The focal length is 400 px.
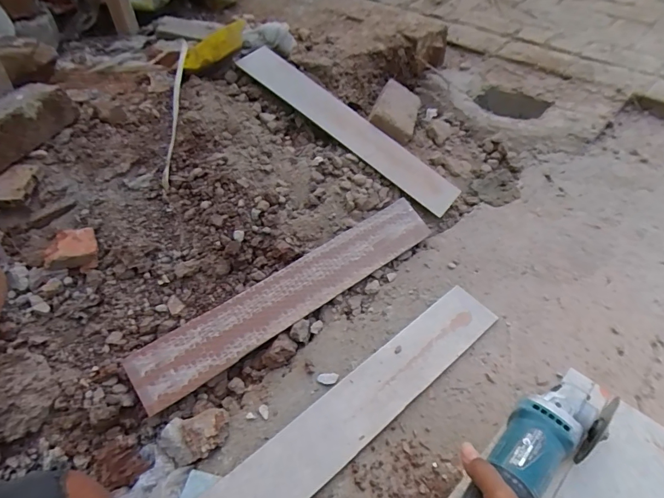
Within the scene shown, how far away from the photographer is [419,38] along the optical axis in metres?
1.129

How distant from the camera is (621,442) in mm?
467

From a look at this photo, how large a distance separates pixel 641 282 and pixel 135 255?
915mm

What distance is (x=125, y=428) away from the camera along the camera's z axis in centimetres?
60.4

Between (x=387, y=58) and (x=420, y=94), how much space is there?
0.135 m

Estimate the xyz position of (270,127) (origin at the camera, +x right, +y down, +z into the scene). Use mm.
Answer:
(-142, -278, 922)

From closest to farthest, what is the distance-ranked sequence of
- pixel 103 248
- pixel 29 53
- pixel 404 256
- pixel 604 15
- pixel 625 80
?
pixel 103 248
pixel 404 256
pixel 29 53
pixel 625 80
pixel 604 15

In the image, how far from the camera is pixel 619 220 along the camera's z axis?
2.791ft

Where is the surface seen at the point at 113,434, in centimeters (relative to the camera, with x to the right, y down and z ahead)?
(-32.3, 27.3, 59.3)

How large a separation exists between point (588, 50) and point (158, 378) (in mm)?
1462

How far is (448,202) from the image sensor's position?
34.35 inches

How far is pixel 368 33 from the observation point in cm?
118.2

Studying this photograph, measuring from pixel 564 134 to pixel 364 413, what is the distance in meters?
0.884

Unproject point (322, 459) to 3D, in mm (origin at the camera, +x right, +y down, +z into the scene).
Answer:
(-14, 297, 568)

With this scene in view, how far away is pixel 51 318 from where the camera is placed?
2.035 feet

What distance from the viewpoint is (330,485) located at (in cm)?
55.8

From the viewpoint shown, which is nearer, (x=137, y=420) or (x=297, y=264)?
(x=137, y=420)

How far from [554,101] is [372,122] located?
22.41 inches

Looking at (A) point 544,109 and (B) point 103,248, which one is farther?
(A) point 544,109

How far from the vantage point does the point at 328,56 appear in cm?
110.2

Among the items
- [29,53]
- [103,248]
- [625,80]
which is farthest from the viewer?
[625,80]

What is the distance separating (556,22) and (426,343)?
1.264 metres
